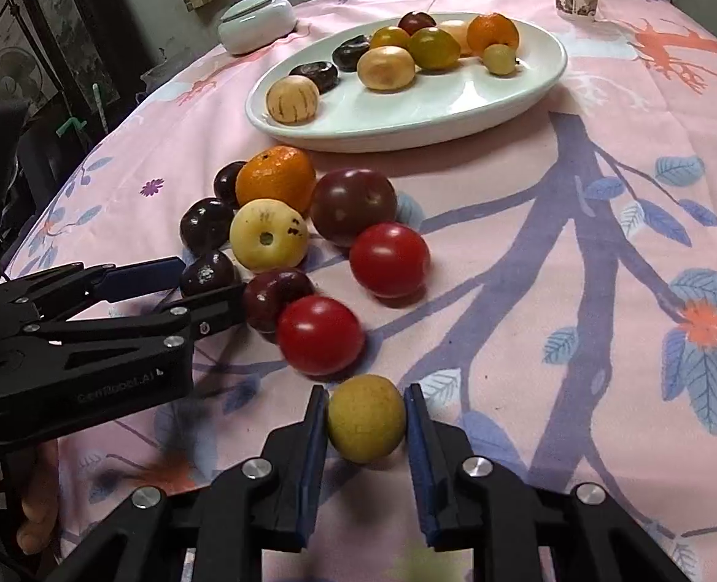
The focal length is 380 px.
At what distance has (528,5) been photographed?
0.37 metres

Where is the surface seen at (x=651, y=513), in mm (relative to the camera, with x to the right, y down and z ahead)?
(94, 71, 77)

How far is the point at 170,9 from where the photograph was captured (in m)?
1.13

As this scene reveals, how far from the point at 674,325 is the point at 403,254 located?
0.383ft

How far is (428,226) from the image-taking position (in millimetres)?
183

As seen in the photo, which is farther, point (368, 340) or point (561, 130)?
point (561, 130)

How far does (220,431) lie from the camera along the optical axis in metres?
0.14

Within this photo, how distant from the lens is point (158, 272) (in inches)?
7.71

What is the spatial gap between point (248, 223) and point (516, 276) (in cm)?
12.3

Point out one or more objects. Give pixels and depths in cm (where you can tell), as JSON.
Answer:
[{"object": "white oval plate", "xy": [496, 91]}, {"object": "small yellow fruit", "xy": [366, 419], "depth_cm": 10.3}]

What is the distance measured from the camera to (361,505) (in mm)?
112

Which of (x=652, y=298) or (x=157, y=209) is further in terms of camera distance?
(x=157, y=209)

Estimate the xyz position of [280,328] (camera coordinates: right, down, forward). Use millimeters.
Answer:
(-30, 14, 141)

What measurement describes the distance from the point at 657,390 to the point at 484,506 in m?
0.09

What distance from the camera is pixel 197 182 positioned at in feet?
0.92

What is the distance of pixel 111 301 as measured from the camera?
0.574 ft

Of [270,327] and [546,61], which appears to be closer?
[270,327]

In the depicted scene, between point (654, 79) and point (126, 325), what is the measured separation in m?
0.39
